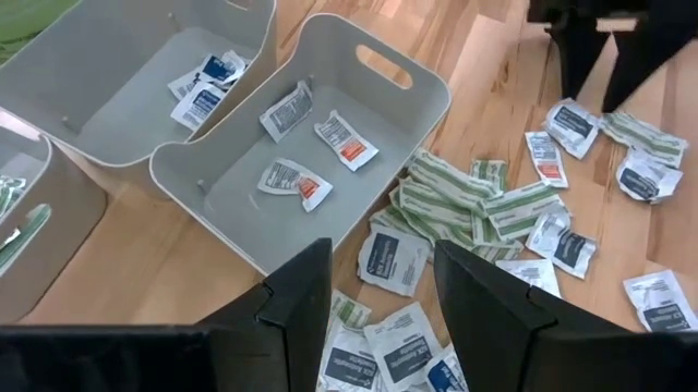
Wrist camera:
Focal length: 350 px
The left/right gap between the gripper fingers and the orange-red label at (352,150) measures 0.010 m left.
Projected onto the approach axis, the distance from the fingertips to the orange-red label at (352,150) comes to 0.225 m.
